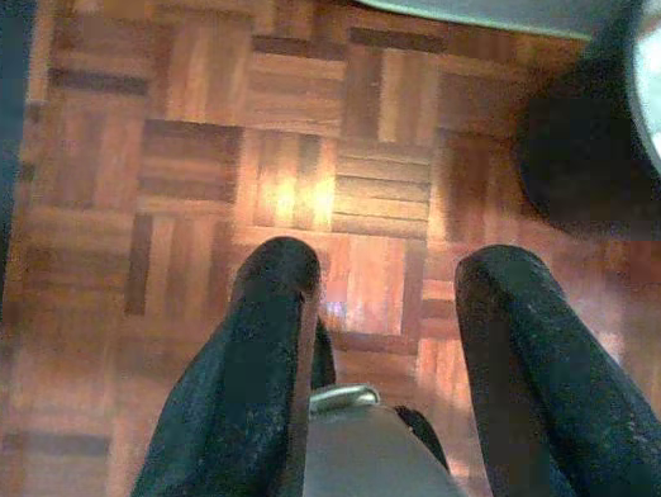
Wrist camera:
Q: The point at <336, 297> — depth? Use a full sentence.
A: From the lens, the point at <336, 297> is about 26.7 inches away.
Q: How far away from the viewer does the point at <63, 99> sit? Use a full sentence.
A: The point at <63, 99> appears at a camera distance of 26.6 inches.
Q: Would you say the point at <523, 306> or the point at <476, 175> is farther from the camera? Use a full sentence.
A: Of the point at <523, 306> and the point at <476, 175>, the more remote from the camera is the point at <476, 175>.
